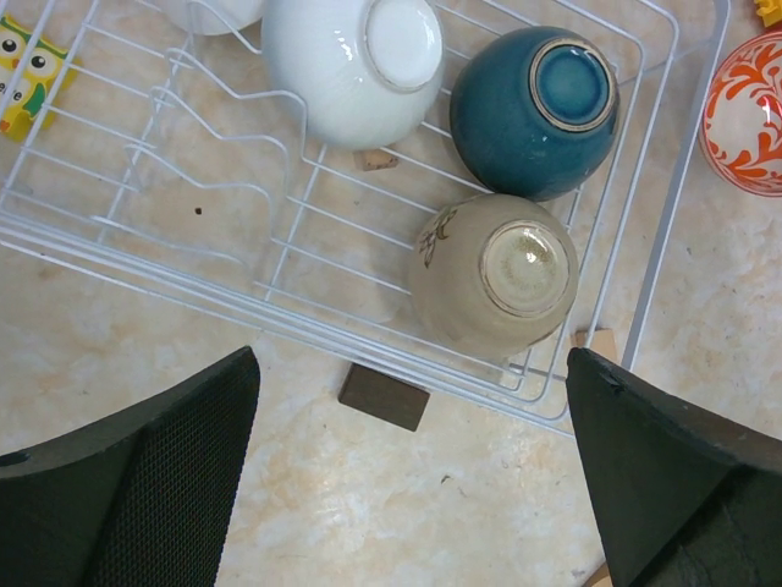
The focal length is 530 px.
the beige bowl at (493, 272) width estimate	10.8 cm
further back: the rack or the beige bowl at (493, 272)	The rack
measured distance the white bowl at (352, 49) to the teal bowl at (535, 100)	11.7 cm
